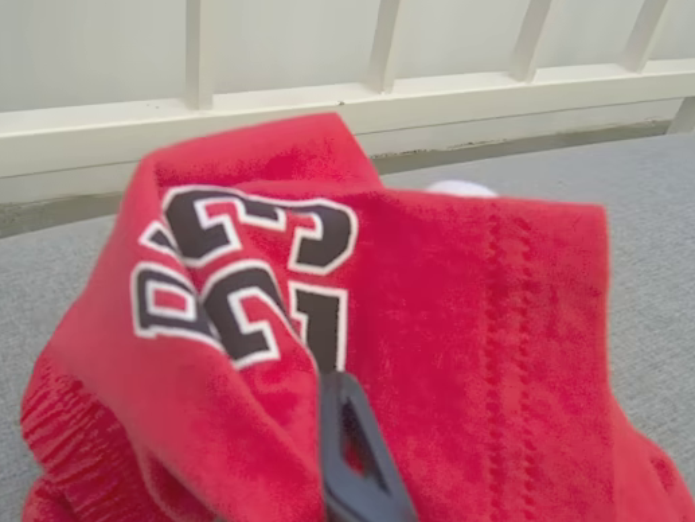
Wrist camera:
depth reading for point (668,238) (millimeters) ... 324
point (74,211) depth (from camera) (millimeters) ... 752
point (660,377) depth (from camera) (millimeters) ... 242
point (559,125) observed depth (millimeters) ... 930
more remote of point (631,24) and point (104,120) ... point (631,24)
